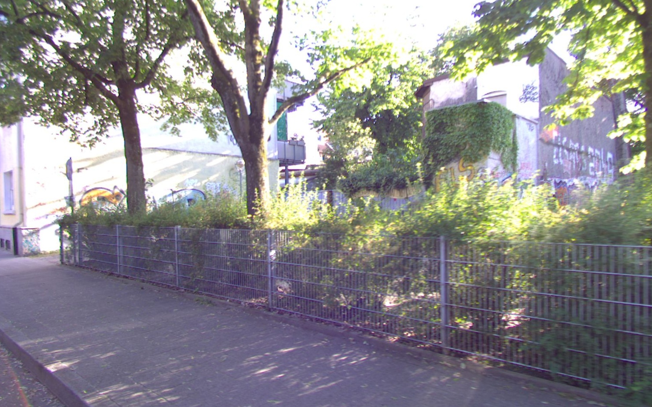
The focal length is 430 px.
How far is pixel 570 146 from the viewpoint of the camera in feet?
72.6

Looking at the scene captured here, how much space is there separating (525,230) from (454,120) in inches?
489

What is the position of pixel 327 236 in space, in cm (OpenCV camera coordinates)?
(2, 42, 564)

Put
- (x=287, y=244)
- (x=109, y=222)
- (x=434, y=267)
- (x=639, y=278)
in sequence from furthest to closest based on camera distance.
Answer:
(x=109, y=222) > (x=287, y=244) > (x=434, y=267) > (x=639, y=278)

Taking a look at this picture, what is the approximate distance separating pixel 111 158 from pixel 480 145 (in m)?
13.6

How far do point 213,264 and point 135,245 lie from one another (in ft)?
11.2

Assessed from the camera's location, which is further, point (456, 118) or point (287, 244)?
point (456, 118)

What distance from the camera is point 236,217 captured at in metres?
7.39

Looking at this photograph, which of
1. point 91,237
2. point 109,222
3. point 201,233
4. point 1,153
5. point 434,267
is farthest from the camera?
point 1,153

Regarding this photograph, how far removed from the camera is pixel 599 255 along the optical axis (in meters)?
3.49

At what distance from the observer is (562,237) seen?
3671 millimetres

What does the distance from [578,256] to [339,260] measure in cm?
243

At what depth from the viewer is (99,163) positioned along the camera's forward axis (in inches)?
643

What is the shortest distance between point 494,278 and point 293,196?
9.27ft

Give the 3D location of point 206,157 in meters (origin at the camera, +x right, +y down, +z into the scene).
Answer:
(-5.38, -2.01, 19.67)

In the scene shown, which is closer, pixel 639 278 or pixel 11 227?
pixel 639 278

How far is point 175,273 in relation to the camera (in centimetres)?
882

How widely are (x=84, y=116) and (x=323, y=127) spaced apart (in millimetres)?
15843

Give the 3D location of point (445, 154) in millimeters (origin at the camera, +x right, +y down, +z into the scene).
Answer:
(4237, -1693, 15458)

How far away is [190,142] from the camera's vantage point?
19.2 meters

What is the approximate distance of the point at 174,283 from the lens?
792 cm

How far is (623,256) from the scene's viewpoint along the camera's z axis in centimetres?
317

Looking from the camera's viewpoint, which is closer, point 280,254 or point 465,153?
point 280,254
